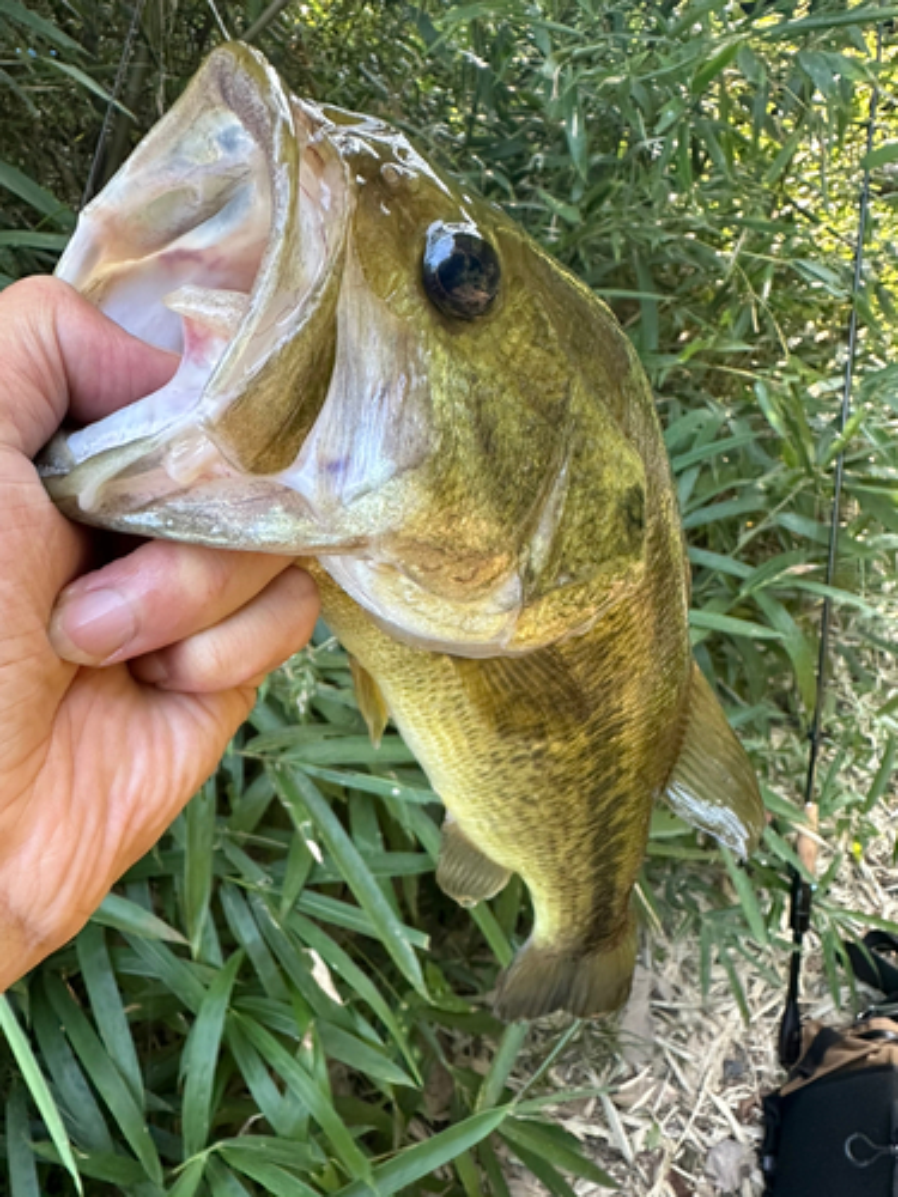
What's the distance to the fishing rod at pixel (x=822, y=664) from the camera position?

About 112.9 cm

